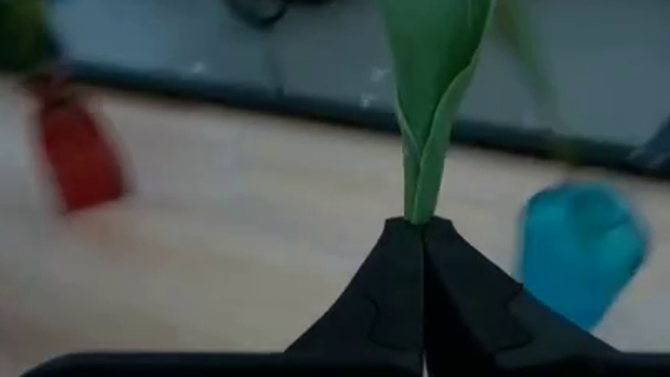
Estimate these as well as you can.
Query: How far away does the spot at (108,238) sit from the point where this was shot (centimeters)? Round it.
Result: approx. 43 cm
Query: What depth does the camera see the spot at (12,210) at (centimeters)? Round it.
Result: approx. 46 cm
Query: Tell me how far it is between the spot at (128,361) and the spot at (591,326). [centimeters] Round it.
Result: approx. 34 cm
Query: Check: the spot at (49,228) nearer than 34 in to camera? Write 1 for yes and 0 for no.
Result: 1
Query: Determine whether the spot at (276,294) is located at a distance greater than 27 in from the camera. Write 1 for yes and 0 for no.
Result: 0
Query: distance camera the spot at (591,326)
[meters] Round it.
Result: approx. 0.32 m
